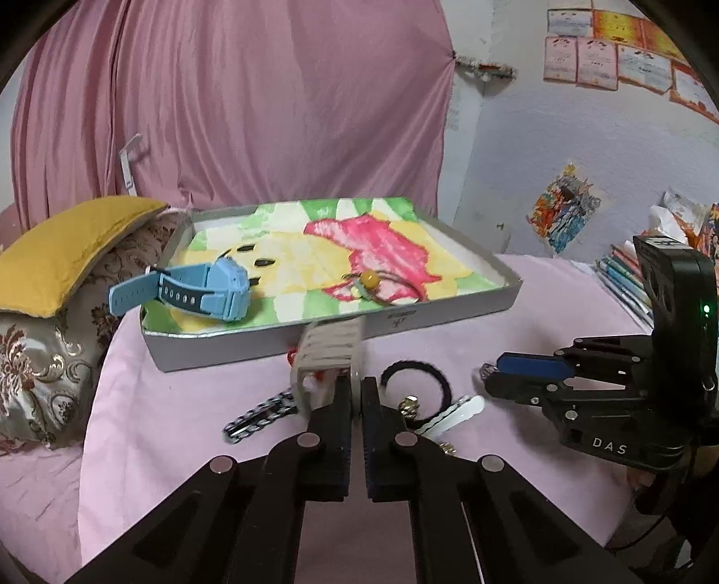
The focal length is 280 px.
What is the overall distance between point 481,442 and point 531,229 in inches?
47.97

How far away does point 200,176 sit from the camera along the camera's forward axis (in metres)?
1.055

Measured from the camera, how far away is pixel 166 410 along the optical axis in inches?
5.13

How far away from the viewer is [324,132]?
42.87 inches

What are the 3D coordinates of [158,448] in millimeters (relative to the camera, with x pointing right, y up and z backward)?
(-114, -86, -108)

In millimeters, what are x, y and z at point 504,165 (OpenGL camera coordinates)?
(726, 652, -1167)

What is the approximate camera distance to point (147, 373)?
0.148 metres

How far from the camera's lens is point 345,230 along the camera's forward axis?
1.238 ft

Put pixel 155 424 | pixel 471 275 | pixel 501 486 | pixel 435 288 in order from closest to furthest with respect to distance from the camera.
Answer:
pixel 501 486 < pixel 155 424 < pixel 435 288 < pixel 471 275

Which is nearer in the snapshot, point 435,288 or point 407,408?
point 407,408

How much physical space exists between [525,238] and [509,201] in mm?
208

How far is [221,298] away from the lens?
17.4 cm

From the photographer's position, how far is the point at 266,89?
2.965 feet

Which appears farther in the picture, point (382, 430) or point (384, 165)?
point (384, 165)

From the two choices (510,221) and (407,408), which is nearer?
(407,408)

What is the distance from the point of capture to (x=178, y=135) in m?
0.895

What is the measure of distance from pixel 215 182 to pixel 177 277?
46.07 inches

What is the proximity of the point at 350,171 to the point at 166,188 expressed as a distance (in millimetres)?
883

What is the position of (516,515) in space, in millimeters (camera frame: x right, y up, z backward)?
(37, -50, -41)

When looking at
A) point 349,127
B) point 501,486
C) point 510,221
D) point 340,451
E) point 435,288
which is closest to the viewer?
point 501,486

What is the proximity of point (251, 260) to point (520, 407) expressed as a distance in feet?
0.949

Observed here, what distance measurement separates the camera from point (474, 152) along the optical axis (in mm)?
1358

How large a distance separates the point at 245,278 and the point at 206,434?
111 mm
